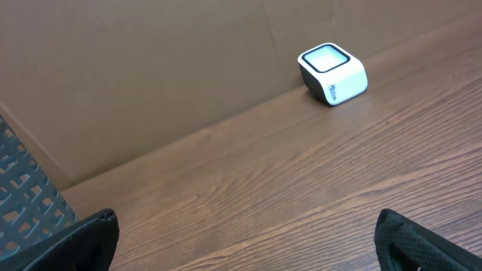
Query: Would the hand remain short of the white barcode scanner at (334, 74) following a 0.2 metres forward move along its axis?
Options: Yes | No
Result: Yes
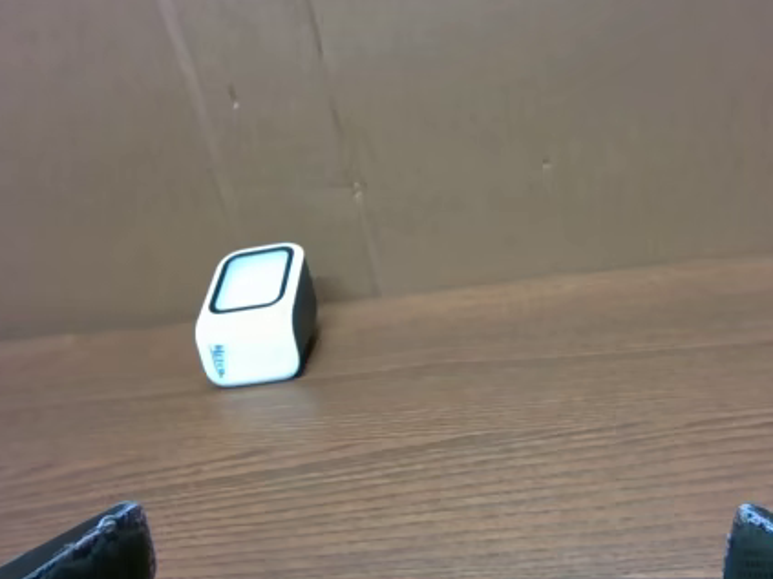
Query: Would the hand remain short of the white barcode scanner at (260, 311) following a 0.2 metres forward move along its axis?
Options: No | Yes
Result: Yes
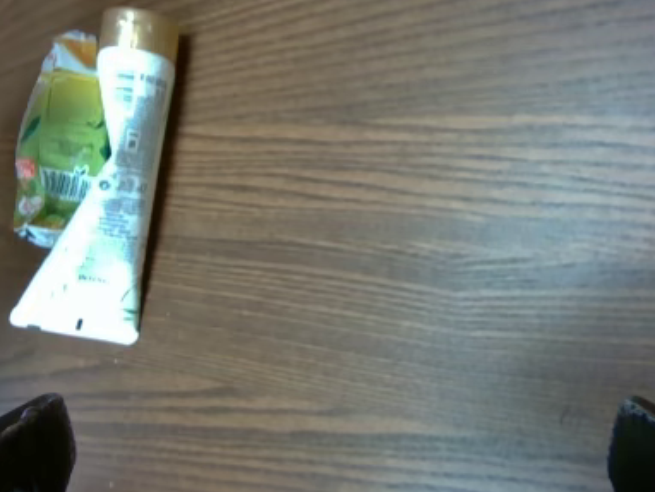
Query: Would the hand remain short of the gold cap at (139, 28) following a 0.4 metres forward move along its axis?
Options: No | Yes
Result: No
